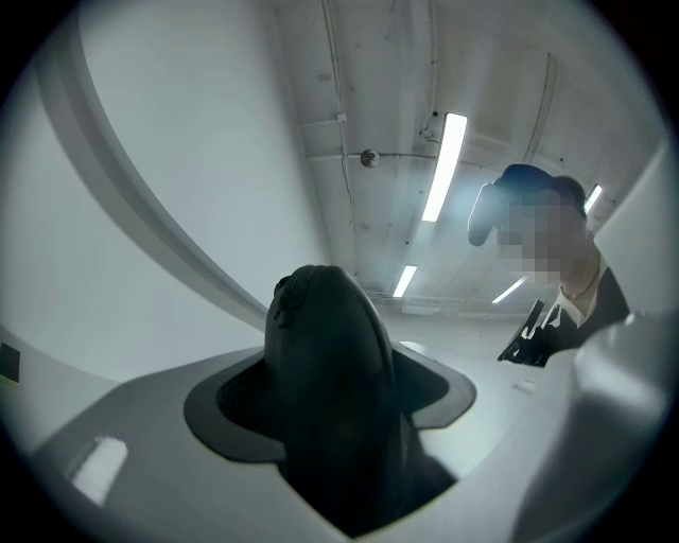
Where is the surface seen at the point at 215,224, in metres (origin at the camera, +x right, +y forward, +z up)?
(-0.639, 0.709, 0.235)

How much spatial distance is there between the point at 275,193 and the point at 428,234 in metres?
2.308

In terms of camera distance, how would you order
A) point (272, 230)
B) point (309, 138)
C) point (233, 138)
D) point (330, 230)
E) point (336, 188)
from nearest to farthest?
1. point (233, 138)
2. point (272, 230)
3. point (309, 138)
4. point (336, 188)
5. point (330, 230)

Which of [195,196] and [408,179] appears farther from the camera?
[408,179]

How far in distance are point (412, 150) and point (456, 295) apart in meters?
3.696

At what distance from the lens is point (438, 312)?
12.782 feet

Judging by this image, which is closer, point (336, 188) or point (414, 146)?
point (414, 146)

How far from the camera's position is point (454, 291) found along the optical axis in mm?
3439

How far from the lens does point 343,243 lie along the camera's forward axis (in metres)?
2.937

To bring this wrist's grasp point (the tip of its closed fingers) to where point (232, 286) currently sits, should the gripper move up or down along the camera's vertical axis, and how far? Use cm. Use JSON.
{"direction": "down", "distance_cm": 7.0}

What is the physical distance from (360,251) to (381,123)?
2120mm

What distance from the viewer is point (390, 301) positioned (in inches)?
176.45

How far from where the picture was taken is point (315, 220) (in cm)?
220.2

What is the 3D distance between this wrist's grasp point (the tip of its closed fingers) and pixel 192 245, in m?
0.900

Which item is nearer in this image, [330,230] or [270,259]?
[270,259]

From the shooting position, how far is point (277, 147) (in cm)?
111.7

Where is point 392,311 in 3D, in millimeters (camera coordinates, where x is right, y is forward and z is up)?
(1536, 4324, -1201)

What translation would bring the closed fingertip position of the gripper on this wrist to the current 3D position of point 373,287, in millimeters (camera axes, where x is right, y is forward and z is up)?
(936, 3981, -442)

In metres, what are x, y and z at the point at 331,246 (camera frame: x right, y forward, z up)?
(-0.118, 3.040, 0.429)

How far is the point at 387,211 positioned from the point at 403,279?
1.598 metres

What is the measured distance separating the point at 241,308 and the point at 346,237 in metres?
2.088

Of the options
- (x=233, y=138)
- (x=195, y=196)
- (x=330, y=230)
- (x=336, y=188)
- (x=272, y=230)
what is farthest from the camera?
(x=330, y=230)

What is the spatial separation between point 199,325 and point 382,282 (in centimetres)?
359.6

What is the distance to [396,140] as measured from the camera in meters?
1.424

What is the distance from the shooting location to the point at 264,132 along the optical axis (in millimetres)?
919

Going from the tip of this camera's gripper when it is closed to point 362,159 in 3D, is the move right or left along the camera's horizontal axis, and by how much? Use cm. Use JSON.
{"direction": "right", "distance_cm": 24.3}

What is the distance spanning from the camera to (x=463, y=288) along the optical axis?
10.788 feet
